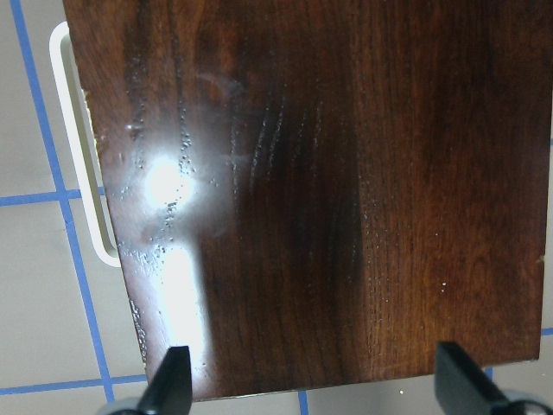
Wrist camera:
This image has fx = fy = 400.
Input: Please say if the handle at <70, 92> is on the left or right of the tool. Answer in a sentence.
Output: In the photo, the handle at <70, 92> is found to the left of the gripper.
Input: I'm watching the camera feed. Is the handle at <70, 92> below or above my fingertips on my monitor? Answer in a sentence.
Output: The handle at <70, 92> appears above the fingertips in the 2D image.
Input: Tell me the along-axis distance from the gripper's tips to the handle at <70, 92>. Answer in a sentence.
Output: Moving straight along its axis, the tool tip reaches the level of the handle at <70, 92> after 4.6 inches.
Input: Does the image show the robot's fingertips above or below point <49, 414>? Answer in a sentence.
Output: In the image, the robot's fingertips are above point <49, 414>.
